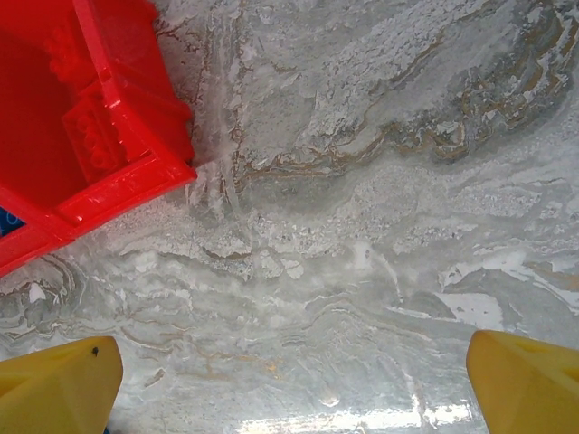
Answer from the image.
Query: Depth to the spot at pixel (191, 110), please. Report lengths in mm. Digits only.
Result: 267
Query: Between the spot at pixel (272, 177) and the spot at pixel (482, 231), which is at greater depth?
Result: spot at pixel (272, 177)
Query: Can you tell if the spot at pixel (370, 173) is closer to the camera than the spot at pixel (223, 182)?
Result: yes
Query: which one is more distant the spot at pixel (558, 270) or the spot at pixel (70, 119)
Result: spot at pixel (70, 119)
